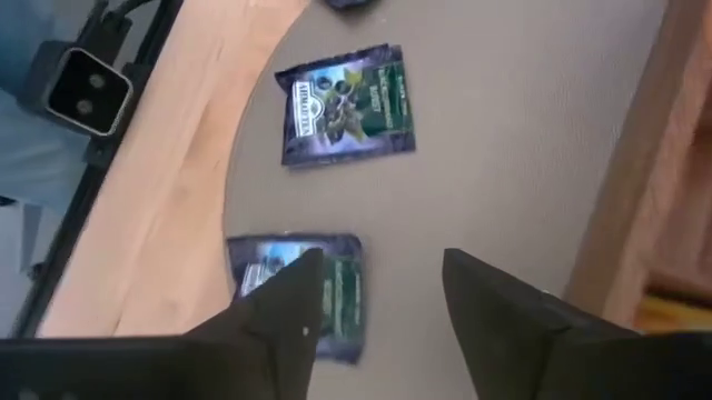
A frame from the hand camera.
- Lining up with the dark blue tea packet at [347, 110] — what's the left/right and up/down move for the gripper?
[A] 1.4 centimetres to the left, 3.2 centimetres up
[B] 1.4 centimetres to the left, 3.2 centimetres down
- A
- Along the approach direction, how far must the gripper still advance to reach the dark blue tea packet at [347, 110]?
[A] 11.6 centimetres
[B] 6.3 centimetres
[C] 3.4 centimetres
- A
